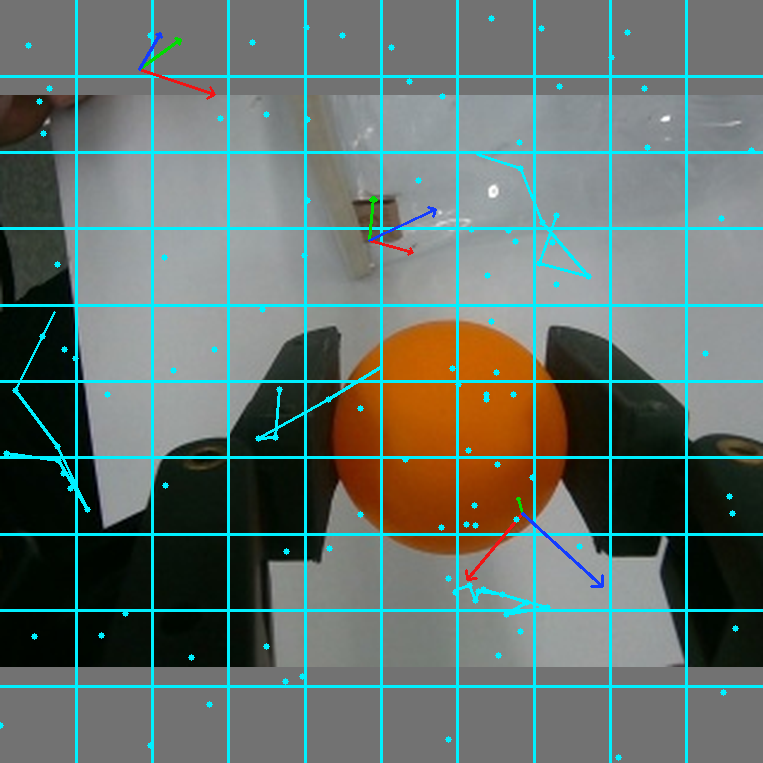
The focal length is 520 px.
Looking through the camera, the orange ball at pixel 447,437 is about 3in away.
